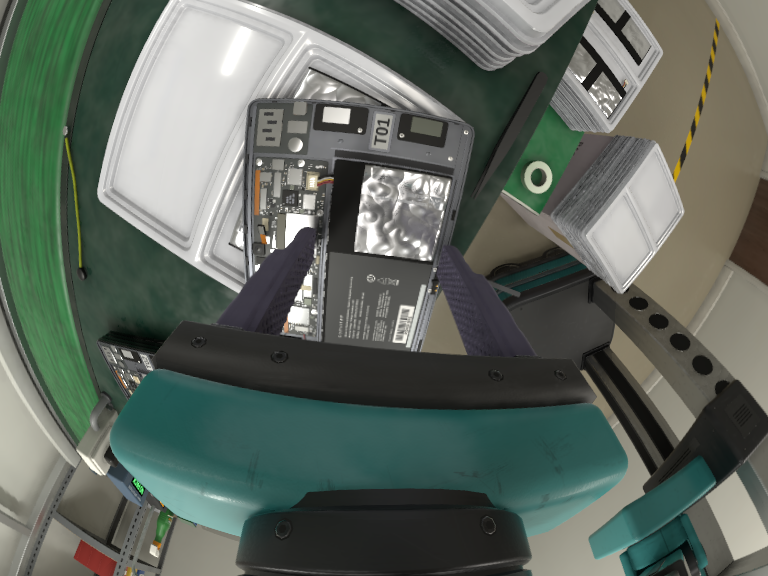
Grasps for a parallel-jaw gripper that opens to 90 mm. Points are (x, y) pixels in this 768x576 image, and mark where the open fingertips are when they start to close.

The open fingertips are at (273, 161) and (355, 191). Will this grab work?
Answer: No

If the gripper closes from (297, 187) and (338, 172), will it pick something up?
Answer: No

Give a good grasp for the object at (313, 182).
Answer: [[312, 215], [325, 142]]

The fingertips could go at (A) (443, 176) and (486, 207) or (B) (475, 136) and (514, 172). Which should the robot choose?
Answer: B

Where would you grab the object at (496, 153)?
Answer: [[483, 113], [527, 160]]

